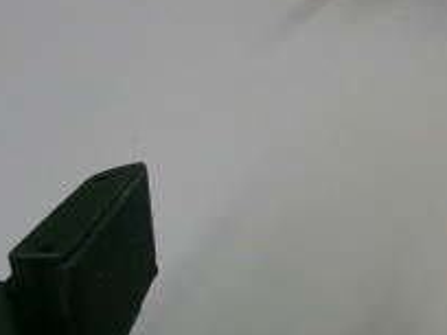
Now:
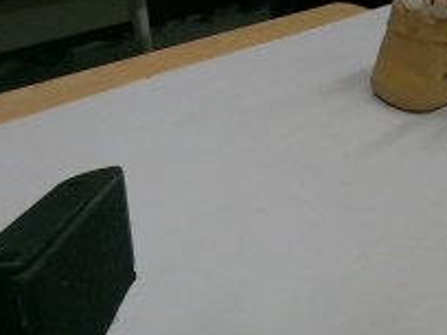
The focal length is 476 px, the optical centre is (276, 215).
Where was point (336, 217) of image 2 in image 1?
[234, 135]
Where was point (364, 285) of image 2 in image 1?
[268, 229]
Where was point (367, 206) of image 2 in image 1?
[276, 112]
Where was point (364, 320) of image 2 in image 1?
[266, 282]
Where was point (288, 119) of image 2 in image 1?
[177, 4]
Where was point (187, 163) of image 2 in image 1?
[42, 91]
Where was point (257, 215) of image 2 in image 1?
[130, 151]
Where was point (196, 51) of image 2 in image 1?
out of view
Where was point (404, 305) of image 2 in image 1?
[321, 250]
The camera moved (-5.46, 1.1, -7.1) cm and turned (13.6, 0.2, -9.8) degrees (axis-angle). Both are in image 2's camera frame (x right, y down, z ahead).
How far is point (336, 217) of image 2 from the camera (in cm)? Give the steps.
In image 1: (234, 135)
Lens distortion: small
Corrected for the turn = (234, 135) rotated by (-13.6, -0.2, 9.8) degrees = (237, 242)
Disparity in x = 237 - 336 = -99 px
Pixels from centre = 237 - 276 = -39 px
Depth = (focal length * move right - pixels from centre * move ahead) / disparity = (476 * (-5.46) - (-39) * (-7.1)) / (-99) = (-2598.96 - 276.9) / (-99) = -2875.86 / (-99) = 29.0 cm
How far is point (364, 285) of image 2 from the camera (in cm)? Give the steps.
In image 1: (268, 229)
Lens distortion: small
Corrected for the turn = (268, 229) rotated by (-13.6, -0.2, 9.8) degrees = (254, 343)
Disparity in x = 254 - 364 = -110 px
Pixels from centre = 254 - 276 = -22 px
Depth = (focal length * move right - pixels from centre * move ahead) / disparity = (476 * (-5.46) - (-22) * (-7.1)) / (-110) = (-2598.96 - 156.2) / (-110) = -2755.16 / (-110) = 25.0 cm
